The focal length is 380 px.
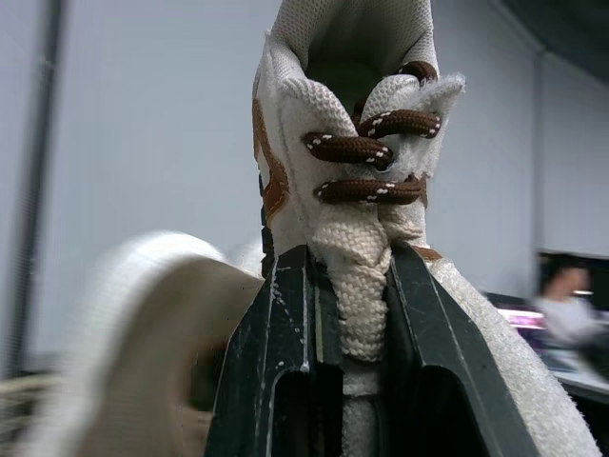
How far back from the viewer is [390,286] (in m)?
0.070

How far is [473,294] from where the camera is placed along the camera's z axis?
80 millimetres

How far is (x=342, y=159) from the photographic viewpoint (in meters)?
0.072

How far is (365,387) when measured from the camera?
0.220 feet

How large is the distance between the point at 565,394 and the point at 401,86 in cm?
7.0

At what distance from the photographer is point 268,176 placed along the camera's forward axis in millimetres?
96

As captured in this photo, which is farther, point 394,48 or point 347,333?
point 394,48

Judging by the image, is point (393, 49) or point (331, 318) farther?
point (393, 49)

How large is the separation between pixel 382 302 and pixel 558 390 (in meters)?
0.038

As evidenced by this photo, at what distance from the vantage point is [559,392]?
7.0cm

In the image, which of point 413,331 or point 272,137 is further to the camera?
point 272,137

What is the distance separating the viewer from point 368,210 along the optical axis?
7.5 centimetres

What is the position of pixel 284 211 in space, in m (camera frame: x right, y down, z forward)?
(-0.005, -0.004, 0.089)

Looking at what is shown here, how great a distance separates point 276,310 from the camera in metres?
0.063

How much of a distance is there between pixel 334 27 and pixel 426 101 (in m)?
0.042

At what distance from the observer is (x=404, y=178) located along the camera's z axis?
0.248ft

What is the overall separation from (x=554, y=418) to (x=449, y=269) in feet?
0.108

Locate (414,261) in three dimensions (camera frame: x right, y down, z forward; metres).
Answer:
(0.021, 0.007, 0.075)

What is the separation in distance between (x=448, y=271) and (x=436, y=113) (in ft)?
0.113

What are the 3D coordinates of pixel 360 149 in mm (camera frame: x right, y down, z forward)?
(10, -15, 71)
